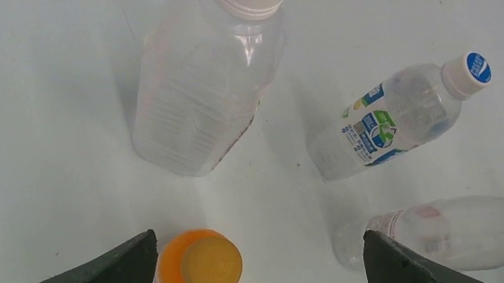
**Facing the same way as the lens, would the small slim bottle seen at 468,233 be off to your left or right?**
right

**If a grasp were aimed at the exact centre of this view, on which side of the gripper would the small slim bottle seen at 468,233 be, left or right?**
right

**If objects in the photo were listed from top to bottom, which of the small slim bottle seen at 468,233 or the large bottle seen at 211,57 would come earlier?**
the large bottle

